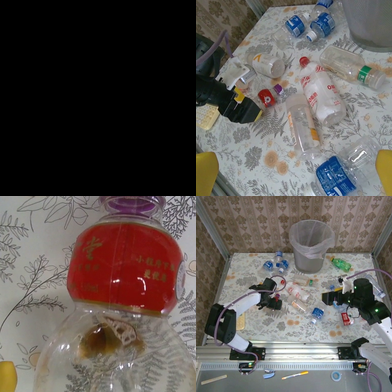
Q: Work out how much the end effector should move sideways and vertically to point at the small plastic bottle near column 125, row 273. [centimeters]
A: Adjust 0.5 centimetres right and 4.8 centimetres up.
